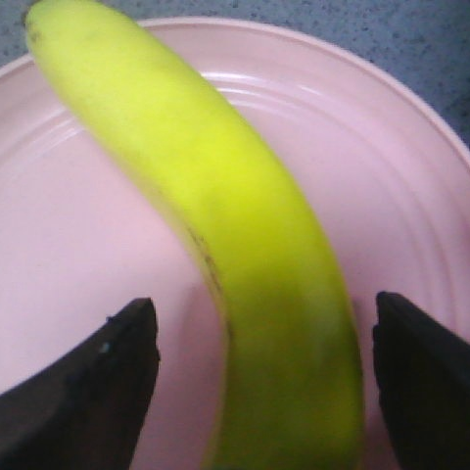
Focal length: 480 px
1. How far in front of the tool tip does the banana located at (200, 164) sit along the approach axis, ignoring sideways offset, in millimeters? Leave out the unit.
24
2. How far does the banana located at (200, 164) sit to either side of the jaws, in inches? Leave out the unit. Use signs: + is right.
-0.6
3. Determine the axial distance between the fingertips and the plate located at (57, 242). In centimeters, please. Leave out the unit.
5.4
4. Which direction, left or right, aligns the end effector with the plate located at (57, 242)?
left
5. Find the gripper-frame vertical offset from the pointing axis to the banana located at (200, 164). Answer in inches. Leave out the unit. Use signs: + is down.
-1.6
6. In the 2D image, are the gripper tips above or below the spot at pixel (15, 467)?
above
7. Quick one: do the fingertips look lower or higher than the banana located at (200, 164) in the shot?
lower
